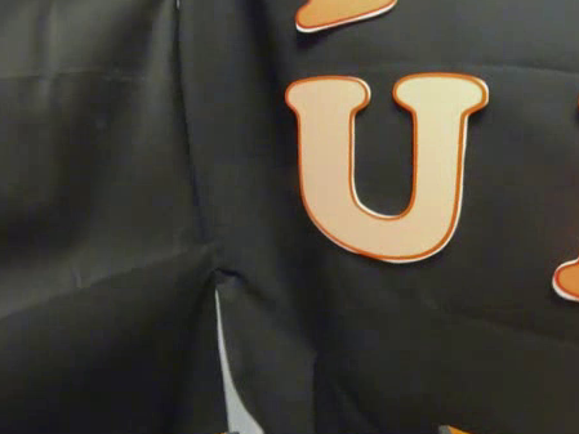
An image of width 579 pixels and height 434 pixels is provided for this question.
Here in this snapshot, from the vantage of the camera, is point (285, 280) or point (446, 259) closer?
point (446, 259)

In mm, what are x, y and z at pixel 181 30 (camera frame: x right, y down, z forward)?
(-257, -489, 834)

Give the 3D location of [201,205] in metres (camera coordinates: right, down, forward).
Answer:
(-0.194, -0.031, 0.895)

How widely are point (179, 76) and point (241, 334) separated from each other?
69.6 cm

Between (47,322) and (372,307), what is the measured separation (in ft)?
1.756

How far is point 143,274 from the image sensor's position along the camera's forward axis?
2.440 ft

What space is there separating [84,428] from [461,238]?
29.37 inches

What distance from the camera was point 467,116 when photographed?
1.613ft

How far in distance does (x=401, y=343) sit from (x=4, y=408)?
656 mm

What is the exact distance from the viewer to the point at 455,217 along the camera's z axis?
0.519 metres

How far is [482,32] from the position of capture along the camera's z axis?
46.5 cm

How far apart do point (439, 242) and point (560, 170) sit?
0.201 metres

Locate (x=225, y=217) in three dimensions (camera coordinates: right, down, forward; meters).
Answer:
(-0.140, -0.002, 0.883)

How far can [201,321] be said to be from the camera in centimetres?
90.8

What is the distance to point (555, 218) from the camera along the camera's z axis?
431mm

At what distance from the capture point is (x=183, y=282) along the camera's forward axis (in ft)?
2.741

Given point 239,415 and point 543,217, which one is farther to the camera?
point 239,415

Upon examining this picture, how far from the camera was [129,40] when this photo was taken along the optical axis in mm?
738

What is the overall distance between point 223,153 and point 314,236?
11.41 inches

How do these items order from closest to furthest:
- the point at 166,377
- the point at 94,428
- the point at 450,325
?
the point at 450,325, the point at 94,428, the point at 166,377

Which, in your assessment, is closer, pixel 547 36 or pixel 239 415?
pixel 547 36

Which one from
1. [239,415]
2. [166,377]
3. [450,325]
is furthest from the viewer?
[239,415]

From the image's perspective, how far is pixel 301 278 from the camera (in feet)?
2.626
